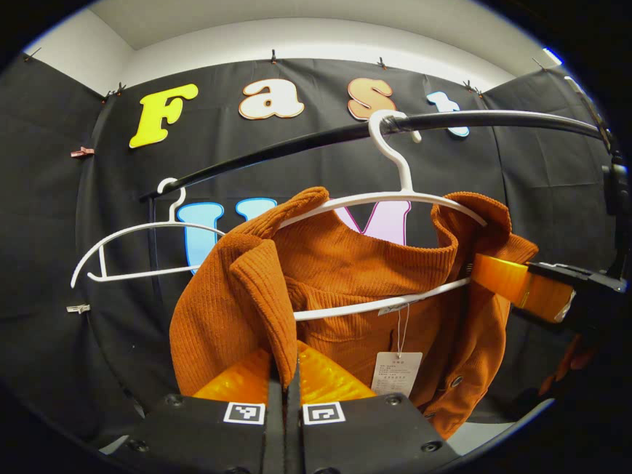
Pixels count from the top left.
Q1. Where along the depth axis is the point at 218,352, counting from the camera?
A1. Roughly 4.8 inches.

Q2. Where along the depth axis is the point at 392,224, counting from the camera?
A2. Roughly 27.7 inches.

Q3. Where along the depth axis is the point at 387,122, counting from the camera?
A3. Roughly 7.3 inches.

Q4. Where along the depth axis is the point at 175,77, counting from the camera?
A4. Roughly 25.3 inches.

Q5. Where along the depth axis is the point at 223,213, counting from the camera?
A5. Roughly 26.9 inches.

